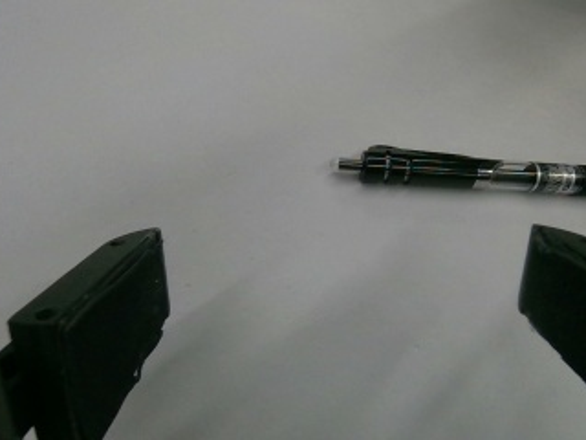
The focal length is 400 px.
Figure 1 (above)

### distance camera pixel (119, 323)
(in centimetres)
Roughly 7.1cm from the viewpoint.

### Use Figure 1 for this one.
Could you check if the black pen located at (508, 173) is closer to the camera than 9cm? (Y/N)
N

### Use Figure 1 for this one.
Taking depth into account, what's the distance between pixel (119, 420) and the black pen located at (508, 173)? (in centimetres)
Close to 15.3cm.

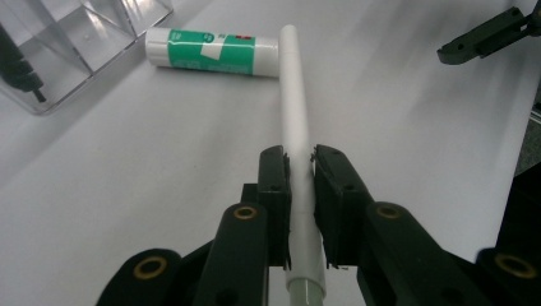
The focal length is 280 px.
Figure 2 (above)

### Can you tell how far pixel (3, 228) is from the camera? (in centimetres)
Depth: 14.8cm.

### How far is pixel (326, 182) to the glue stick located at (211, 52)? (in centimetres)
Looks like 13.6cm.

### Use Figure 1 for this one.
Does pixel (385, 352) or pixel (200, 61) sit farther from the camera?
Pixel (200, 61) is farther.

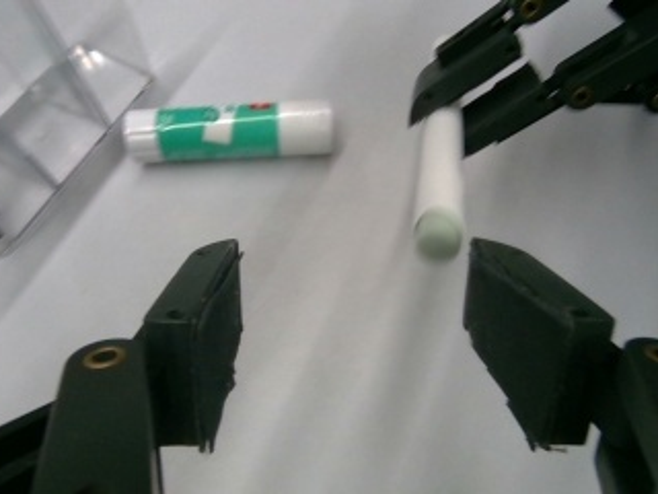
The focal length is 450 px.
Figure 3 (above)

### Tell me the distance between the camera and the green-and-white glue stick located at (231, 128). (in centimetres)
Roughly 20.4cm.

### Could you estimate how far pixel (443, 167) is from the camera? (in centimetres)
Looks like 12.7cm.

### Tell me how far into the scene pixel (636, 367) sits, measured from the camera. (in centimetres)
That's 6.4cm.

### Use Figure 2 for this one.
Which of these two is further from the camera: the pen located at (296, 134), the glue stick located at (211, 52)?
The glue stick is the more distant one.

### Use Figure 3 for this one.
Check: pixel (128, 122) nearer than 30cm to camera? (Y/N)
Y

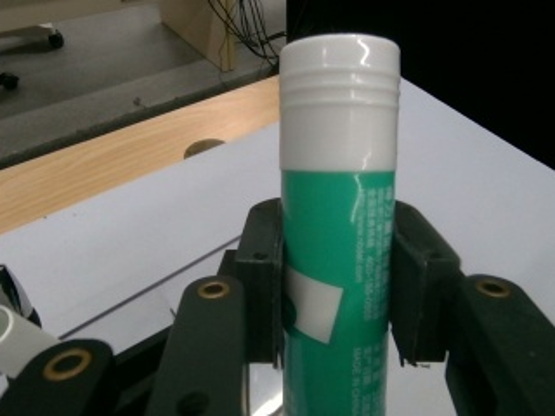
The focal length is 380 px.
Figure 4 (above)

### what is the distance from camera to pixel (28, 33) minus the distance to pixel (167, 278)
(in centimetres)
Just about 136.3cm.

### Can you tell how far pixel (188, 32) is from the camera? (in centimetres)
168.8cm.

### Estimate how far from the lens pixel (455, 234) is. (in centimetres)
29.6cm or so.

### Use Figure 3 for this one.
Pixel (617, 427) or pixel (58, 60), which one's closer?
Pixel (617, 427).

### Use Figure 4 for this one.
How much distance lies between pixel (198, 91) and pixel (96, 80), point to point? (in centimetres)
Roughly 40.0cm in a straight line.

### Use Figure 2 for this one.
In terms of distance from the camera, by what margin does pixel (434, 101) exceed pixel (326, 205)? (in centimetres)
Roughly 12.9cm.

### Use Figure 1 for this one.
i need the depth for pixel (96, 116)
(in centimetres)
Maybe 16.4cm.

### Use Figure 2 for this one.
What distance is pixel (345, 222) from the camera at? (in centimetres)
Looks like 7.3cm.

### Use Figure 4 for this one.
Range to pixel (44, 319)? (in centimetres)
Looks like 23.3cm.

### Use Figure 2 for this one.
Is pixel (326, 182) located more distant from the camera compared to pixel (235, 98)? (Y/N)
N

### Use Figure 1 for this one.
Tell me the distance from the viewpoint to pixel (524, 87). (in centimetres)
About 19.4cm.

